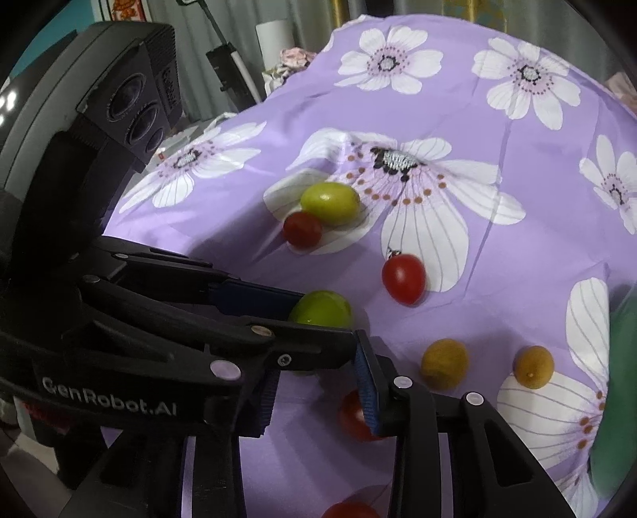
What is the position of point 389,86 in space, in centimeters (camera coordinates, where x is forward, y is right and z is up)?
(39.4, 15.4, 39.8)

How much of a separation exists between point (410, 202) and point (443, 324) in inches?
3.99

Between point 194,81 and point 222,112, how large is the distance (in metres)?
0.44

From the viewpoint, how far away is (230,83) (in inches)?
37.37

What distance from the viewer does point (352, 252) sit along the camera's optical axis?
6.88 inches

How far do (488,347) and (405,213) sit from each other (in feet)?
0.39

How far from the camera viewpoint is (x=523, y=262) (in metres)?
0.13

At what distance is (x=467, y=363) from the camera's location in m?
0.10

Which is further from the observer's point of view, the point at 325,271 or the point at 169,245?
the point at 169,245

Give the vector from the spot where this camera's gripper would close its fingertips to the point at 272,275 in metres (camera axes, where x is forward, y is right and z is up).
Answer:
(0.040, -0.032, 0.035)

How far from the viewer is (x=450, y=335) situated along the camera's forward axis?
129mm

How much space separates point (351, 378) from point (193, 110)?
2423mm

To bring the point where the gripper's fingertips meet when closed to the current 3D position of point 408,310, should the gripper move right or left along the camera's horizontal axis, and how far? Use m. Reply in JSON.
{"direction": "right", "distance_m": 0.055}

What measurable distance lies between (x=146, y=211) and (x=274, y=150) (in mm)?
181

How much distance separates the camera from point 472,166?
21.6 cm

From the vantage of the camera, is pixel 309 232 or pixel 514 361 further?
pixel 309 232

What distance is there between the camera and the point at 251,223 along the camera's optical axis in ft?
0.55

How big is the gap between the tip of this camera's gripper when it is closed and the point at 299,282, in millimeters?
48

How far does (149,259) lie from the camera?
0.10 meters

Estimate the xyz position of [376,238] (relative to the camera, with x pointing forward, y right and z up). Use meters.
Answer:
(0.179, 0.044, 0.026)

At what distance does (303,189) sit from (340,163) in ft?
0.16

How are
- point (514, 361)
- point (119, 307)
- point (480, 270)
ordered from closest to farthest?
point (119, 307) → point (514, 361) → point (480, 270)

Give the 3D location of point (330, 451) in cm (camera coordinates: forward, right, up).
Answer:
(10.2, 0.7, -9.0)

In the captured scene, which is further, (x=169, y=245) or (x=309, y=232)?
(x=169, y=245)

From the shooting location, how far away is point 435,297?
146 mm

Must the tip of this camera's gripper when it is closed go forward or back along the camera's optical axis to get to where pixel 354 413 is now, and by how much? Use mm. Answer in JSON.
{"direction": "back", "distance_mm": 34}

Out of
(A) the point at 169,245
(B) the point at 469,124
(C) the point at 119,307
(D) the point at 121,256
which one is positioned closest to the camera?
(C) the point at 119,307
